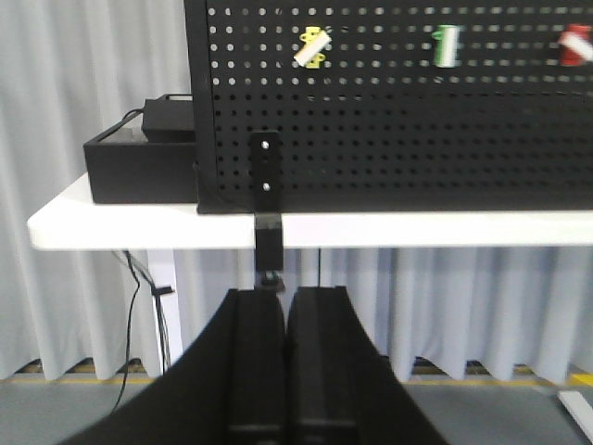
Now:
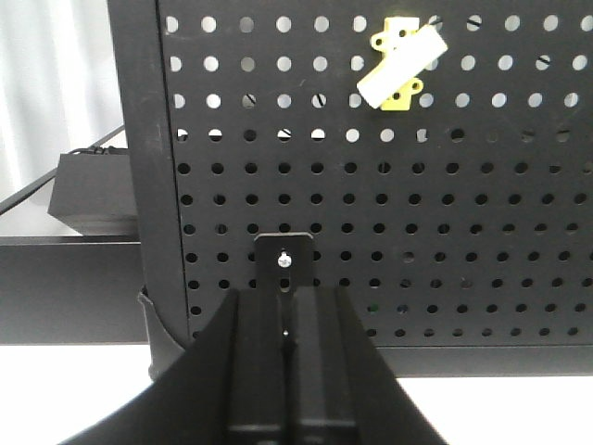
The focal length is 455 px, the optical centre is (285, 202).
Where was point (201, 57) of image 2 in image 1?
[225, 44]
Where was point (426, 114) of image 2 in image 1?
[328, 70]
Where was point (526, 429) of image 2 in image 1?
[386, 231]
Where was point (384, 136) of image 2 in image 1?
[309, 81]
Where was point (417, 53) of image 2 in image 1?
[318, 42]
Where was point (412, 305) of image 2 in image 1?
[329, 170]
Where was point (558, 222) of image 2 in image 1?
[395, 125]
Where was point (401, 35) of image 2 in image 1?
[312, 34]
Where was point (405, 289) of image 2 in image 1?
[325, 161]
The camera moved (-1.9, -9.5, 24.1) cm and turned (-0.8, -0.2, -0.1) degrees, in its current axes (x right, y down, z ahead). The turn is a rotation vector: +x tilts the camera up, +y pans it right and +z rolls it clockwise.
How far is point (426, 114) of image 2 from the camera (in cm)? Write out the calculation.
Match in image 1: (328, 70)
Lens distortion: small
Without the rotation = (328, 70) rotated by (0.8, 0.2, 0.1) degrees = (330, 63)
Shift in x = 330 - 426 = -96 px
Pixels from centre = 330 - 285 = 45 px
Depth = (focal length * move right - pixels from centre * move ahead) / shift = (455 * (-1.9) - 45 * 24.1) / (-96) = (-864.5 - 1084.5) / (-96) = -1949 / (-96) = 20.3 cm
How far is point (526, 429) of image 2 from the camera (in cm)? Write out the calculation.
Match in image 1: (386, 231)
Lens distortion: small
Without the rotation = (386, 231) rotated by (0.8, 0.2, 0.1) degrees = (388, 225)
Shift in y = 225 - 429 = -204 px
Pixels from centre = 225 - 202 = 23 px
Depth = (focal length * move down - pixels from centre * move ahead) / shift = (455 * (-9.5) - 23 * 24.1) / (-204) = (-4322.5 - 554.3) / (-204) = -4876.8 / (-204) = 23.9 cm
